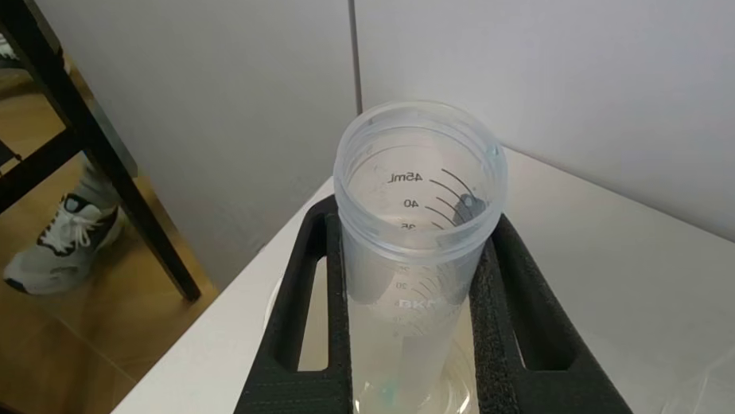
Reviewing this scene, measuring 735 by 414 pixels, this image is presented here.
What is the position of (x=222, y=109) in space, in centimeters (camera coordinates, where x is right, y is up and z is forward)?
(-14.1, 9.5, 50.1)

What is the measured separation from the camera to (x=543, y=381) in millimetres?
75

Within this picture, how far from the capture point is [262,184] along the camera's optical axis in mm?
570

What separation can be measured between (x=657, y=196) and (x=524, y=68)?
100 millimetres

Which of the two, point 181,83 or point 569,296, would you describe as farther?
point 181,83

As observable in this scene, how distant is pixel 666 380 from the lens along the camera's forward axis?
23.1 centimetres

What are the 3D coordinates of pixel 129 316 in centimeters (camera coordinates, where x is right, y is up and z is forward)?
(-51.7, -23.7, 109.3)

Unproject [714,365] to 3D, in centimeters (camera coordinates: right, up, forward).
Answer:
(15.9, -7.2, 23.1)

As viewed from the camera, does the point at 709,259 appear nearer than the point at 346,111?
Yes

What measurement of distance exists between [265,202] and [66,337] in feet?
2.503

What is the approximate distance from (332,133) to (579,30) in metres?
0.222

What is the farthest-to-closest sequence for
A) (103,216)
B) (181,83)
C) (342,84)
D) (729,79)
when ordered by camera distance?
1. (103,216)
2. (181,83)
3. (342,84)
4. (729,79)

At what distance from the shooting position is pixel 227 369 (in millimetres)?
246

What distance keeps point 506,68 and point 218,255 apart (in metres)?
0.726

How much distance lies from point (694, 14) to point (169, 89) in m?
0.470

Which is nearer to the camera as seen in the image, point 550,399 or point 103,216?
point 550,399

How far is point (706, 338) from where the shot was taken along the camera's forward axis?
0.786 feet

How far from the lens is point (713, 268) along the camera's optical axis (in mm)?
261

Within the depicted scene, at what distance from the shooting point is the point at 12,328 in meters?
1.101

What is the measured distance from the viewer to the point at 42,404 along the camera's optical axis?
3.243 feet

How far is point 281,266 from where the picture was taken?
283mm

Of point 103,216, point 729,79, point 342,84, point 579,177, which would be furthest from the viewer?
point 103,216

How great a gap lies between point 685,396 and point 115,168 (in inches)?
31.88
